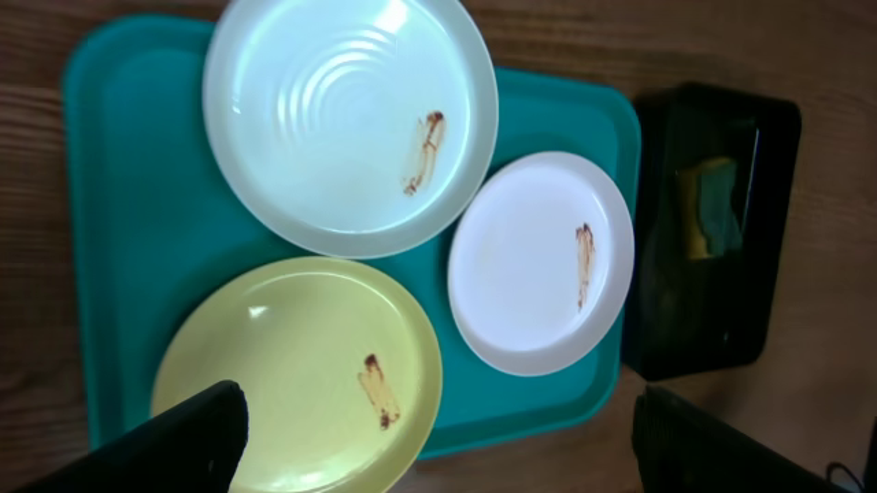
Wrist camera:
The yellow plate at (295, 370) — depth?
[A] 87 centimetres
[B] 147 centimetres
[C] 52 centimetres
[D] 31 centimetres
[D]
The tray at (117, 206) — depth?
[A] 3 centimetres
[B] 12 centimetres
[C] 6 centimetres
[D] 26 centimetres
[D]
For alignment with the tray at (117, 206), what lateral step should the arm take?
[A] left 19 centimetres
[B] right 19 centimetres
[A]
So is the yellow plate at (295, 370) left of the fingers, or right of them?
[A] left
[B] right
[A]
